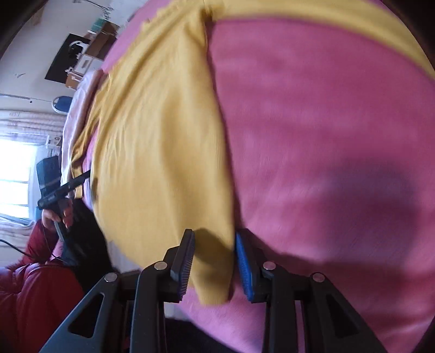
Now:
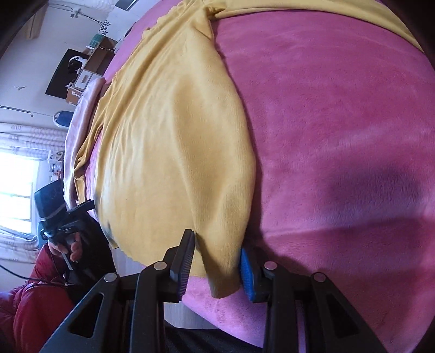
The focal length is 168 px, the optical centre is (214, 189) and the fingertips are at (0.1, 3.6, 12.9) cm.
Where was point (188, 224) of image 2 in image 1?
[171, 238]
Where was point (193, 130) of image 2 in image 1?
[178, 150]
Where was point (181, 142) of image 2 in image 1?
[167, 162]
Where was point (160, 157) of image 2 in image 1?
[149, 172]
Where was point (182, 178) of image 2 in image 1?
[167, 196]
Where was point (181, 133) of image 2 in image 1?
[167, 152]
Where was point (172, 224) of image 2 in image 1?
[157, 234]
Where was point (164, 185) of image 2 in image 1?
[152, 198]
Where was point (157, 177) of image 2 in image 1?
[146, 190]
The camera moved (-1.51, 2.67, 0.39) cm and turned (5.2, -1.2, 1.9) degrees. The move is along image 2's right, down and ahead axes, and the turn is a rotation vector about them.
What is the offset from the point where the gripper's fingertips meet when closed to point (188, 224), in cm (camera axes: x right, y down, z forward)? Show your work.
Match in image 1: (171, 238)
Lens distortion: small
Corrected for the turn = (171, 238) rotated by (-5.2, 1.2, -1.9) degrees = (175, 256)
Disparity in y = 256 - 224 = 32 px
Pixels from centre = 256 - 189 = 67 px
Depth = (focal length * move down - pixels from centre * move ahead) / disparity = (168 * 2.67 - 67 * 0.39) / 32 = (448.56 - 26.13) / 32 = 422.43 / 32 = 13.2 cm
Right of the camera = (x - centre x) * depth / focal length = (188 - 214) * 13.2 / 168 = -2.0 cm
Down from the camera = (y - centre y) * depth / focal length = (224 - 189) * 13.2 / 168 = 2.8 cm
Offset = (right, down, depth) - fingertips = (-2.0, 2.8, 13.2) - (0.1, 3.6, 12.9) = (-2.1, -0.8, 0.3) cm
Between the fingers? maybe
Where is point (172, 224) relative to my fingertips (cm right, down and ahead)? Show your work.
Match in image 1: (157, 234)
Lens distortion: too large to triangulate
Depth by eye: about 14.7 cm
Right of the camera = (x - centre x) * depth / focal length = (172 - 214) * 14.7 / 168 = -3.7 cm
Down from the camera = (y - centre y) * depth / focal length = (224 - 189) * 14.7 / 168 = 3.1 cm
Offset = (right, down, depth) - fingertips = (-3.7, 3.1, 14.7) - (0.1, 3.6, 12.9) = (-3.8, -0.5, 1.8) cm
Between the fingers? no
